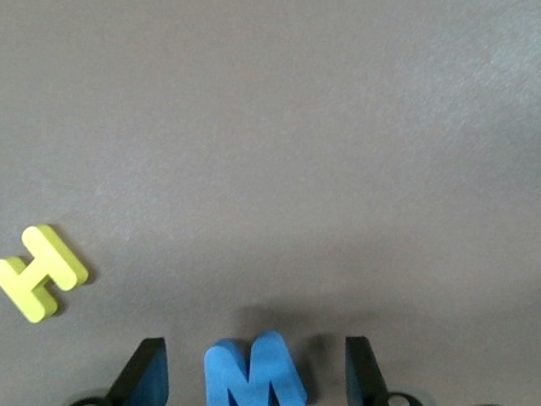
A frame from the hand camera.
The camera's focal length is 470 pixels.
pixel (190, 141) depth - 190 mm
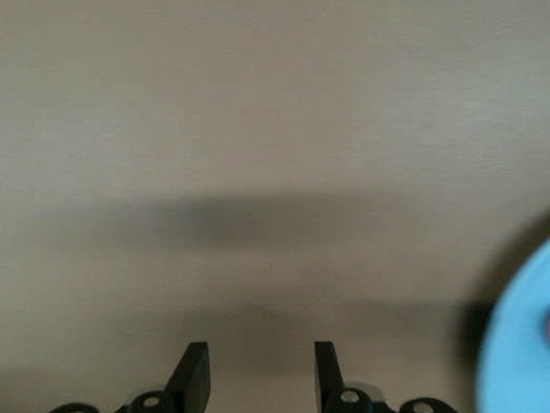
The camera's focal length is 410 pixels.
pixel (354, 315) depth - 223 mm
